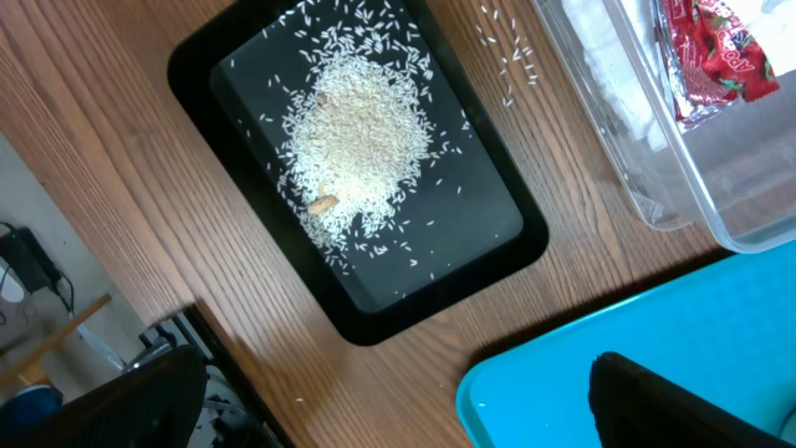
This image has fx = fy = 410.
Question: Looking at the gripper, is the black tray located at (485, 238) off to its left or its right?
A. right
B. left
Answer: A. right

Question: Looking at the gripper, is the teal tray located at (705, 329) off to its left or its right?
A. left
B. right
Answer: B. right

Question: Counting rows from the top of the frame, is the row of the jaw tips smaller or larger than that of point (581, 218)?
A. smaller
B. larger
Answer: B. larger

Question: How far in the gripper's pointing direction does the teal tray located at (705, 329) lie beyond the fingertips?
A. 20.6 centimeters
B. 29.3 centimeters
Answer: A. 20.6 centimeters

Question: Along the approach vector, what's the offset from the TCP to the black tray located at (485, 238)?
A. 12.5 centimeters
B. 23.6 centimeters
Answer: B. 23.6 centimeters

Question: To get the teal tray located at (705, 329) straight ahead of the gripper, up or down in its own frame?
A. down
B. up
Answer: A. down

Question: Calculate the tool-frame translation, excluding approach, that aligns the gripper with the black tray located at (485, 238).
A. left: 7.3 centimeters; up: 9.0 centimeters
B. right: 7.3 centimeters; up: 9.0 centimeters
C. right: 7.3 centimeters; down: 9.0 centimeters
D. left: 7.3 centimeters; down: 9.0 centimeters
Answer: C. right: 7.3 centimeters; down: 9.0 centimeters

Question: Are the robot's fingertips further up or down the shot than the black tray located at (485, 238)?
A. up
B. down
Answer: B. down

